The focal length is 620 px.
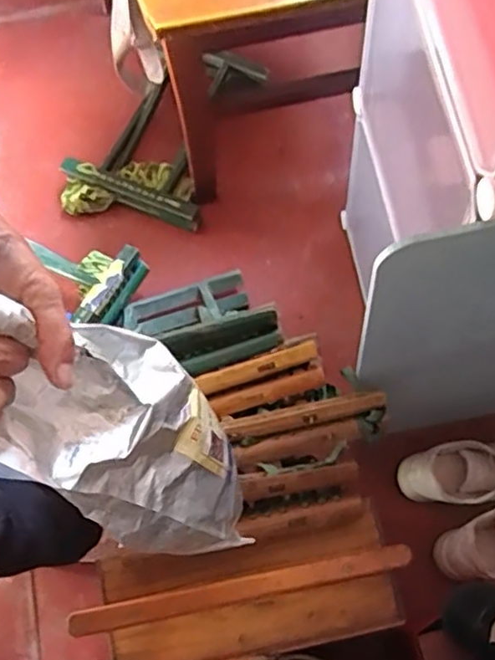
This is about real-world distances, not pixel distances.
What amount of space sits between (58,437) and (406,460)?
0.733 metres

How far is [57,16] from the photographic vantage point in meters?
1.497

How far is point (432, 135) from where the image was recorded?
847 millimetres

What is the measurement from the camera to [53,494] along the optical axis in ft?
3.031

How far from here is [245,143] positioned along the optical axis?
138.2 cm

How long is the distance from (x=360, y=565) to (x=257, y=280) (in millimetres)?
703

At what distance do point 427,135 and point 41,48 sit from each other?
3.282 feet

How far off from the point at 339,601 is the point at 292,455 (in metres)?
0.197

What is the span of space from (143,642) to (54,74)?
1.223 metres

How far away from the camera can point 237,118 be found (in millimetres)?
1370

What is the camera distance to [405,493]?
3.320 feet

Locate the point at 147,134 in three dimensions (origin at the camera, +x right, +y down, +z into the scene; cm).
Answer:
(-19.3, -36.9, 131.8)

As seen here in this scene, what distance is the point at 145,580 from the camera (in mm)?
778

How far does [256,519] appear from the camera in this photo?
74.4 centimetres

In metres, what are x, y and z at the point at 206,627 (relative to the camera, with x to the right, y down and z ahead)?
(-0.053, 0.381, 0.741)

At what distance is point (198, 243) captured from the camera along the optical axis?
51.52 inches

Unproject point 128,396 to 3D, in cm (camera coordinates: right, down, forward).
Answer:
(-8.4, 5.0, 44.3)
